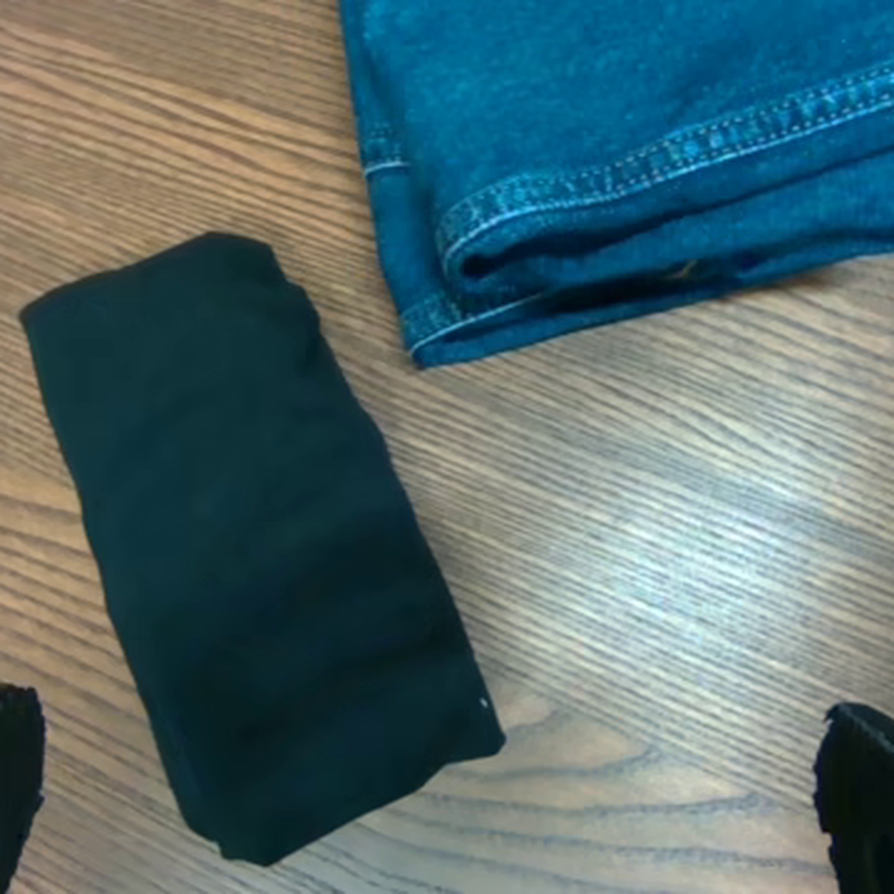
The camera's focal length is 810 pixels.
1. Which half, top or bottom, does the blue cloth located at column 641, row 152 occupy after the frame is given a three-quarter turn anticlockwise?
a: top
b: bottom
b: bottom
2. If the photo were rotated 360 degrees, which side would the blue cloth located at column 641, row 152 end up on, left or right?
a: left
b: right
b: right
